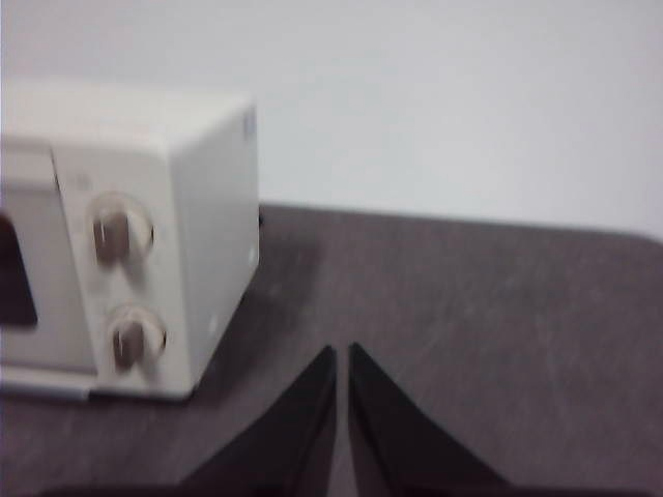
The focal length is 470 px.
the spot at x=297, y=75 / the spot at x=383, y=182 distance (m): 0.204
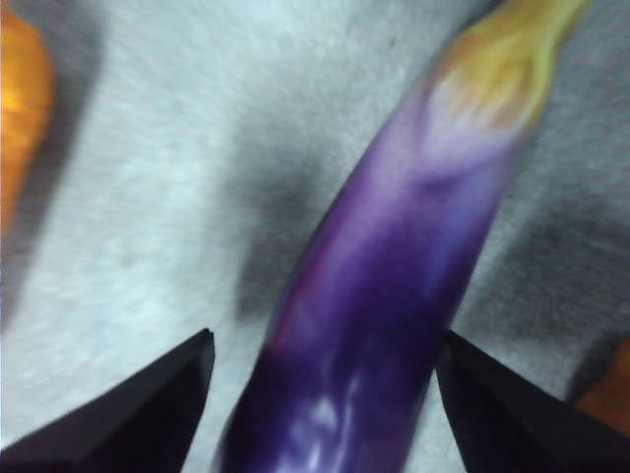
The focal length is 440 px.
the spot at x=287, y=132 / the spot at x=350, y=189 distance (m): 0.024
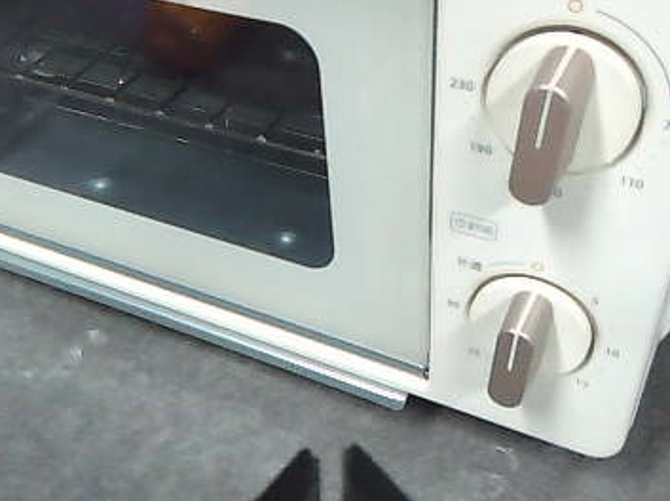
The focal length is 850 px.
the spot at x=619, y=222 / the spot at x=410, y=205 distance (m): 0.059
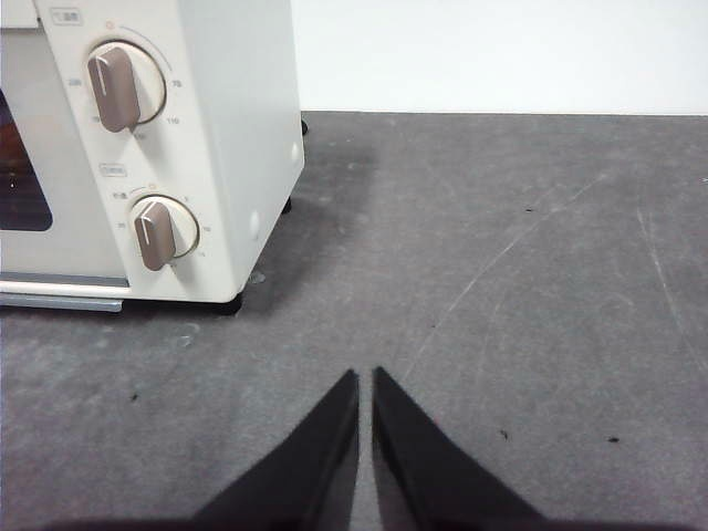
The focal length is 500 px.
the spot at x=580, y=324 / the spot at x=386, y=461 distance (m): 0.264
